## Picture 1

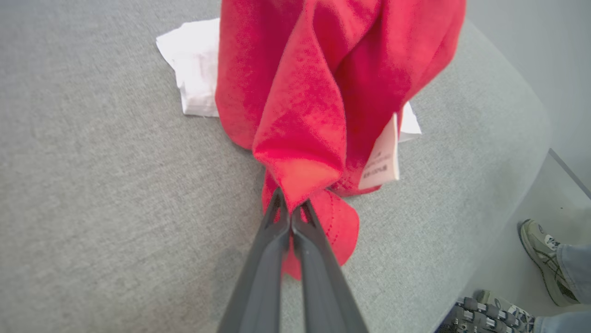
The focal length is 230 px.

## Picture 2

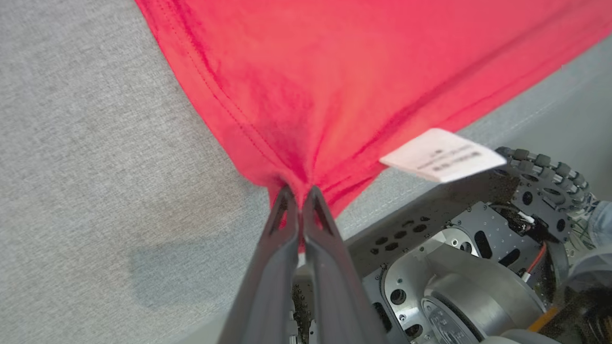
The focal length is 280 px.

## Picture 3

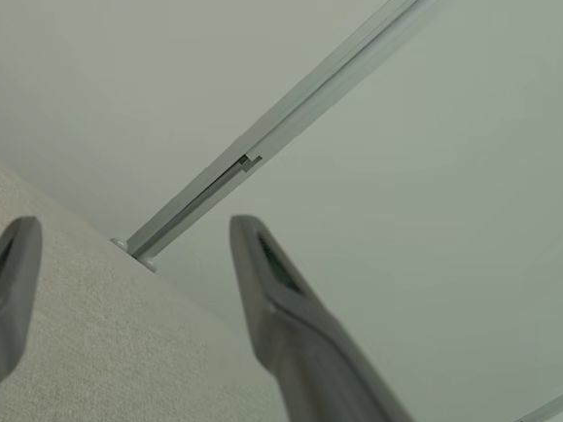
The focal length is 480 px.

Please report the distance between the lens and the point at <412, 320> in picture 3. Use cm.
It's roughly 108.0 cm from the lens.
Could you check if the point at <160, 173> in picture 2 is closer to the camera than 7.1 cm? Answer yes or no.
no
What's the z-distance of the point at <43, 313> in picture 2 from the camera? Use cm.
15.7 cm, roughly.
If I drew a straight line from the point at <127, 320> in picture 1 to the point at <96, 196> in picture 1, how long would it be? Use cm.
Around 6.8 cm.
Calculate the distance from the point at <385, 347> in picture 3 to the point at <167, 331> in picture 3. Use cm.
It's about 75.8 cm.
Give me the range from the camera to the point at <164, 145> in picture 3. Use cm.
Somewhere near 72.5 cm.
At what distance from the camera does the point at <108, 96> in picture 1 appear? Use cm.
About 14.6 cm from the camera.
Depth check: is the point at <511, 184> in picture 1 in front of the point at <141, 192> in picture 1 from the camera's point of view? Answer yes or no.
no
